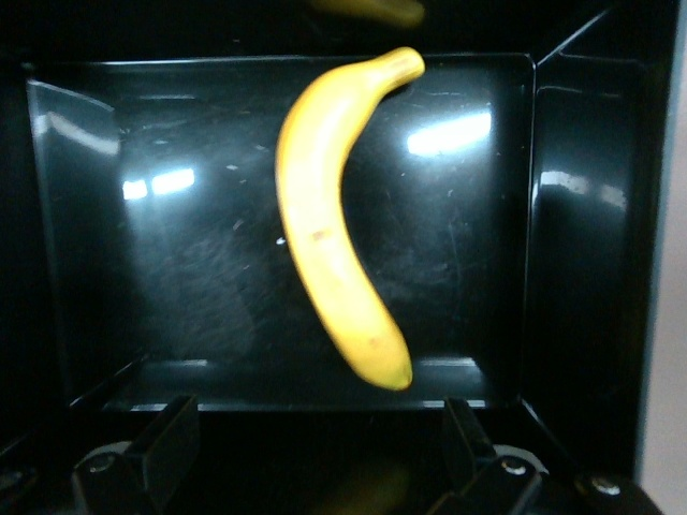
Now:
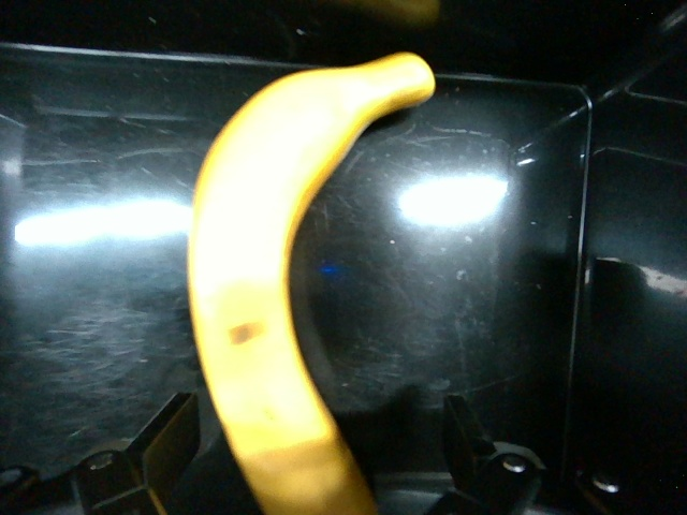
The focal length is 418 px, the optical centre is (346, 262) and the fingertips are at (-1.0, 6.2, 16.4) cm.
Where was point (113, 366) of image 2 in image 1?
[226, 272]
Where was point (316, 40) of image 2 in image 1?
[344, 41]
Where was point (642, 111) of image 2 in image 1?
[571, 65]
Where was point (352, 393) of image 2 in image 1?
[383, 277]
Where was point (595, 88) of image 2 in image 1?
[537, 54]
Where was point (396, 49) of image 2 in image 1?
[397, 45]
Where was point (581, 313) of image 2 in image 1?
[532, 213]
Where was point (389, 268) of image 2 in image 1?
[402, 193]
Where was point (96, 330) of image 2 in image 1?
[213, 250]
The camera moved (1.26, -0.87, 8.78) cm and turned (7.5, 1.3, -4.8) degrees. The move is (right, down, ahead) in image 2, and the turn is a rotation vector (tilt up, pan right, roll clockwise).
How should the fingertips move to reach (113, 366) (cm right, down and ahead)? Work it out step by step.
Same point in image 1: (226, 272)
Lens distortion: small
Corrected for the turn = (226, 272) rotated by (-7.5, -1.3, 4.8) degrees = (212, 317)
Shift in x = 212 − 113 = 99 px
Pixels from centre = 212 − 346 = -134 px
Depth = (focal length × move right − pixels from centre × move ahead) / shift = (418 × 1.26 − (-134) × 8.78) / 99 = (526.68 − (-1176.52)) / 99 = 1703.2 / 99 = 17.2 cm
Right of the camera ≈ -9.7 cm
Down from the camera ≈ 4.4 cm
From the fingertips = (right, down, depth) − fingertips = (-9.7, 4.4, 17.2) − (-1.0, 6.2, 16.4) = (-8.7, -1.8, 0.8) cm
Between the fingers? no
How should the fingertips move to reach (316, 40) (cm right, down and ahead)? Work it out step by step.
Same point in image 1: (344, 41)
Lens distortion: small
Corrected for the turn = (344, 41) rotated by (-7.5, -1.3, 4.8) degrees = (350, 107)
Shift in y = 107 − 40 = 67 px
Pixels from centre = 107 − 262 = -155 px
Depth = (focal length × move down − pixels from centre × move ahead) / shift = (418 × (-0.87) − (-155) × 8.78) / 67 = (-363.66 − (-1360.9)) / 67 = 997.24 / 67 = 14.9 cm
Right of the camera = (x − centre x) × depth / focal length = (316 − 346) × 14.9 / 418 = -1.1 cm
Down from the camera = (y − centre y) × depth / focal length = (40 − 262) × 14.9 / 418 = -7.9 cm
From the fingertips = (right, down, depth) − fingertips = (-1.1, -7.9, 14.9) − (-1.0, 6.2, 16.4) = (-0.1, -14.1, -1.5) cm
Between the fingers? no
